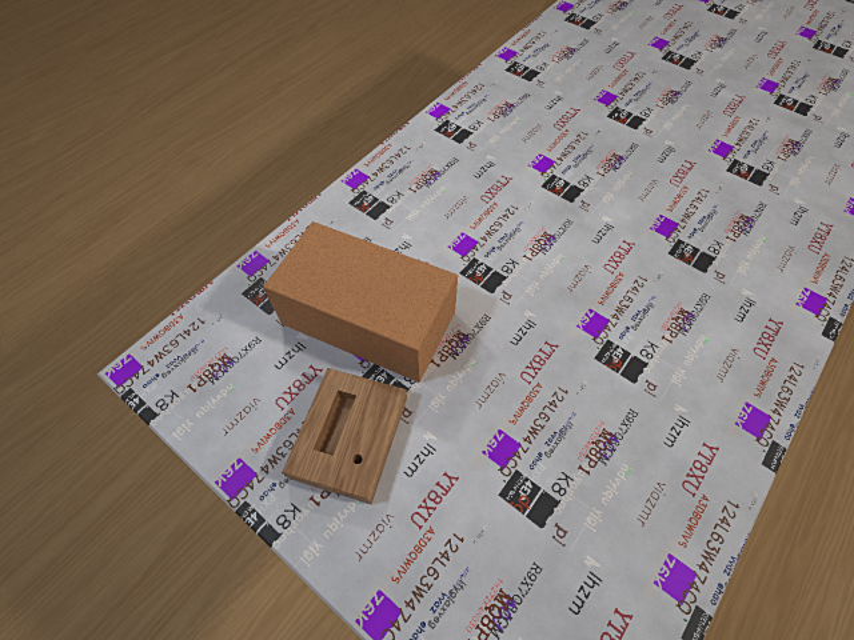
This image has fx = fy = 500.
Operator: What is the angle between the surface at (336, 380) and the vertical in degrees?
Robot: 90
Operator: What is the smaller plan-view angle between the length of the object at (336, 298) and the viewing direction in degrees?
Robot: 65
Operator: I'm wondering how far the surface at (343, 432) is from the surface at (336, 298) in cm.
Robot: 11.4
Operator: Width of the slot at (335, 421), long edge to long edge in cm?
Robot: 1.8
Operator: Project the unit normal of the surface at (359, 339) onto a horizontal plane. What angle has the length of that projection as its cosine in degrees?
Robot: 0
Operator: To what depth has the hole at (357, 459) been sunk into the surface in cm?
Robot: 1.4
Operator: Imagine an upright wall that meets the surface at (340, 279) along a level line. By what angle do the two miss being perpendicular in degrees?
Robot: 0
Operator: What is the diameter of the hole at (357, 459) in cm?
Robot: 0.8
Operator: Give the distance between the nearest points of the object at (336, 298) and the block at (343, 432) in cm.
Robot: 1.8
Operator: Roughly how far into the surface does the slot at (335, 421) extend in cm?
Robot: 1.3
